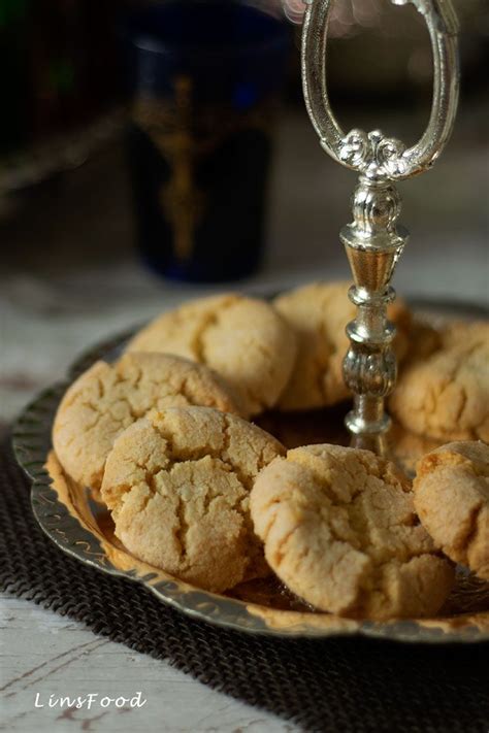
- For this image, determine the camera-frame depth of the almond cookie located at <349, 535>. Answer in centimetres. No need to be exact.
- Roughly 44 cm from the viewpoint.
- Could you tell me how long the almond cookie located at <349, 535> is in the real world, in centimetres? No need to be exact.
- Around 6 cm, longest side.
